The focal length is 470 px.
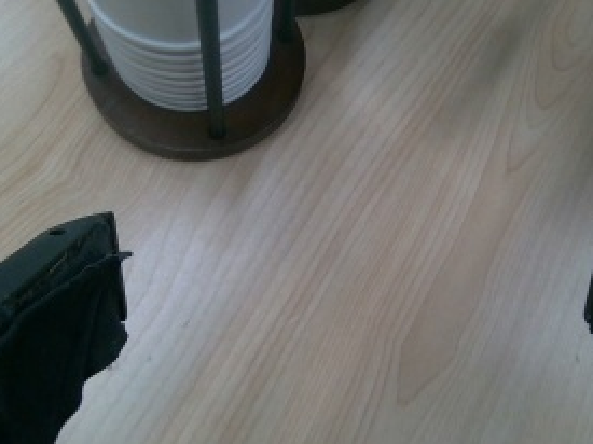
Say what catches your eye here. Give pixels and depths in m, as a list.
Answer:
- white cups [177,29]: 0.167 m

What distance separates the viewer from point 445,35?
0.851ft

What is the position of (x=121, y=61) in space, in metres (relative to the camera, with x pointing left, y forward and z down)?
(0.072, 0.194, -0.067)

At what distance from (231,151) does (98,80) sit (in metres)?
0.07

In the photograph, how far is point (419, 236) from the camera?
0.22 meters

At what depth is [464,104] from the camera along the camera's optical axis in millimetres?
246

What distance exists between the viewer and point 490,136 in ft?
0.79

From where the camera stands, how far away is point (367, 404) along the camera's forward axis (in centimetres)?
19.3

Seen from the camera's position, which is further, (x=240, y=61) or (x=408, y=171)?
(x=408, y=171)

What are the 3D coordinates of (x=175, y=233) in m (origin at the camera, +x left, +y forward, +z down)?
(0.054, 0.209, 0.005)

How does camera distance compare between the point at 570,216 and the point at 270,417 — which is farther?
the point at 570,216

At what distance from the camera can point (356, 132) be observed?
0.23 metres

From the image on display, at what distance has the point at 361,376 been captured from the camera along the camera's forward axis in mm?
196

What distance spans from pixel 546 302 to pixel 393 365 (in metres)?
0.08

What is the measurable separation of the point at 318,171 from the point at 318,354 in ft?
0.28

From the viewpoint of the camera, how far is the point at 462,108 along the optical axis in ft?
0.80

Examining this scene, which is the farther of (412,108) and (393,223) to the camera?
(412,108)
